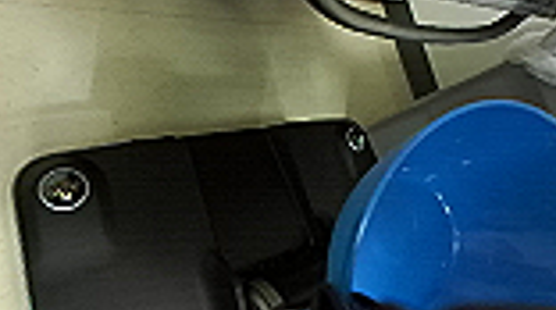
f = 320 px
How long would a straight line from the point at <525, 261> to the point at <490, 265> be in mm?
18
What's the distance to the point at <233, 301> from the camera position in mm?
420
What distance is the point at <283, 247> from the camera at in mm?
550
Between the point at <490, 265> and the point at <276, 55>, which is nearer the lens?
point at <490, 265>
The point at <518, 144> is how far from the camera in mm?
171
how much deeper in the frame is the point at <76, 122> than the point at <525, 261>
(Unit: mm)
525
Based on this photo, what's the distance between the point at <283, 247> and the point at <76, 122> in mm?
525
